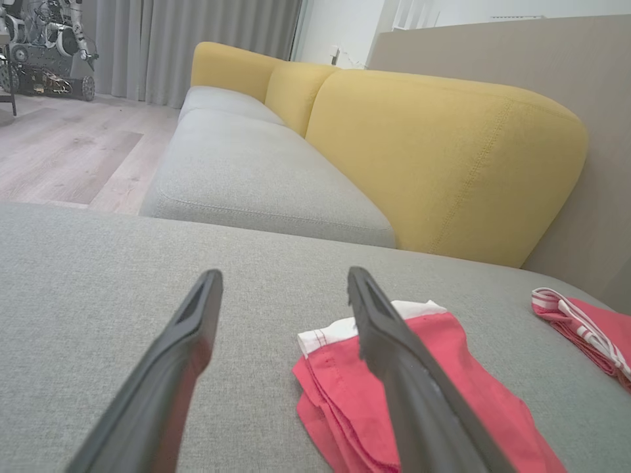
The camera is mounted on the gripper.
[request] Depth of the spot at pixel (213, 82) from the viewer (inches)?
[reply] Its depth is about 102 in.
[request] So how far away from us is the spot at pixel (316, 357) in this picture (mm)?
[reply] That's 234 mm.
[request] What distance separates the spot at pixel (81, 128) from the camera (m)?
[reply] I'd estimate 1.89 m.
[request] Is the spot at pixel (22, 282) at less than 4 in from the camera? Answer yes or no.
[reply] No
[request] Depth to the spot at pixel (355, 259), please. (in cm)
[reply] Close to 46 cm.
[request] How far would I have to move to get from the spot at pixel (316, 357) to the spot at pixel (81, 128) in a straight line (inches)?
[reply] The distance is about 92 in.
